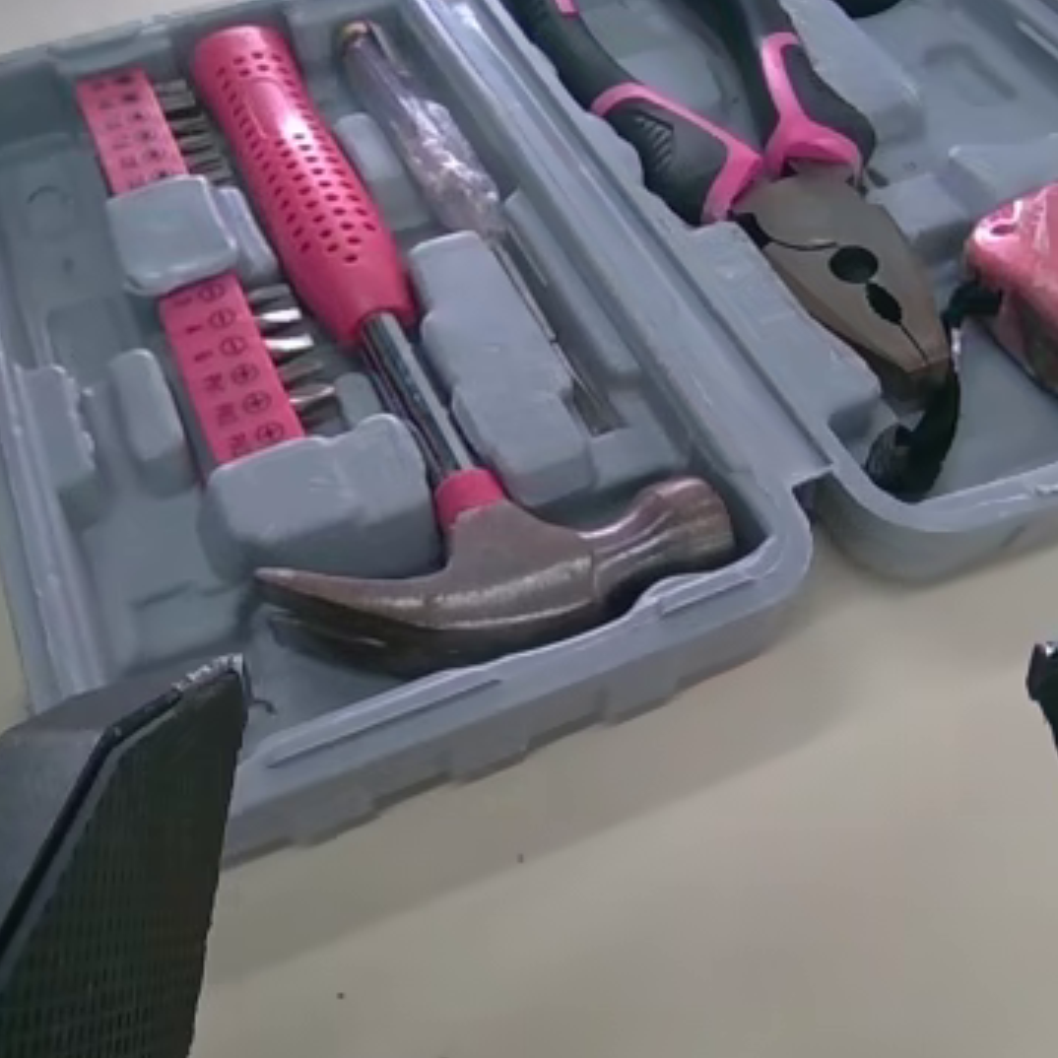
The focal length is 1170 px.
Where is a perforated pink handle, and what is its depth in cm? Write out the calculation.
Position in the image: (332, 240)
Edge pixels: (259, 206), (349, 162)
Apparent size = √((349 − 259)² + (206 − 162)²) = 100 px
Real size ≈ 2.1 cm
Depth = focal length × real size ÷ apparent size = 1170 × 2.1 ÷ 100 = 24.6 cm
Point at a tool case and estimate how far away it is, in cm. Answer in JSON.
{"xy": [1003, 81], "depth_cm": 27.0}
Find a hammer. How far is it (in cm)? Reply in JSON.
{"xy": [521, 583], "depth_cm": 18.3}
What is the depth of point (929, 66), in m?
0.275
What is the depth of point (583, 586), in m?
0.183
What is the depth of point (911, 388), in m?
0.211
